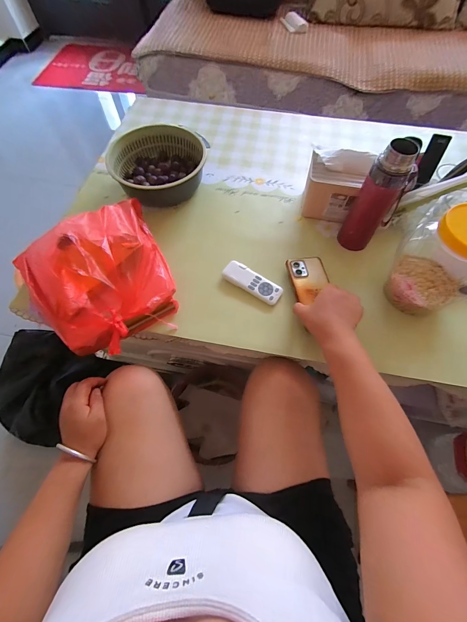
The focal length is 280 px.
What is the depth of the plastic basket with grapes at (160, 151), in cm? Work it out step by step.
Edges: (104, 158), (206, 158)
Actual span across the view ≈ 25.7 cm
Span in pixels = 206 − 104 = 102 px
Distance = focal length × actual span / span in pixels = 280 × 25.7 / 102 = 70.5 cm
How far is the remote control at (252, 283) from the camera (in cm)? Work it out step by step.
Edges: (225, 266), (280, 298)
Actual span across the view ≈ 12.9 cm
Span in pixels = √((280 − 225)² + (298 − 266)²) = 64 px
Distance = focal length × actual span / span in pixels = 280 × 12.9 / 64 = 56.4 cm
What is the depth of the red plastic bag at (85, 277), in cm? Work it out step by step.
Edges: (55, 226), (119, 352)
Actual span across the view ≈ 26.4 cm
Span in pixels = √((119 − 55)² + (352 − 226)²) = 141 px
Distance = focal length × actual span / span in pixels = 280 × 26.4 / 141 = 52.4 cm
